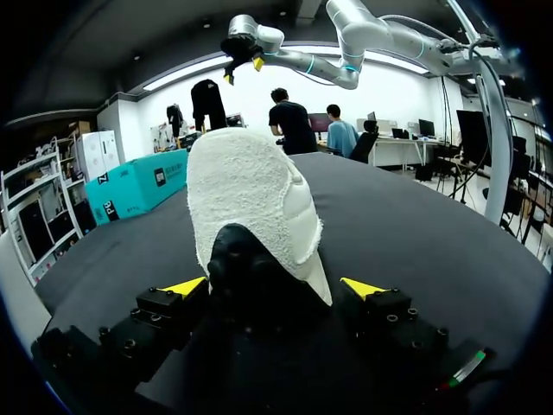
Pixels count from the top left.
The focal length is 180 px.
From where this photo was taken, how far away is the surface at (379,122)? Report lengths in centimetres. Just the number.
291.6
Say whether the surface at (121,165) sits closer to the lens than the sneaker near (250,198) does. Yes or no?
no
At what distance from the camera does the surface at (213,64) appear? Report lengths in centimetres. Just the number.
228.1
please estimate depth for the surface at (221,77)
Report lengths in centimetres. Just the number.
258.5
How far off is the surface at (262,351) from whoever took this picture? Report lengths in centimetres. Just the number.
8.6
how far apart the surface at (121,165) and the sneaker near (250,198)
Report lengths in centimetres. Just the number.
51.1
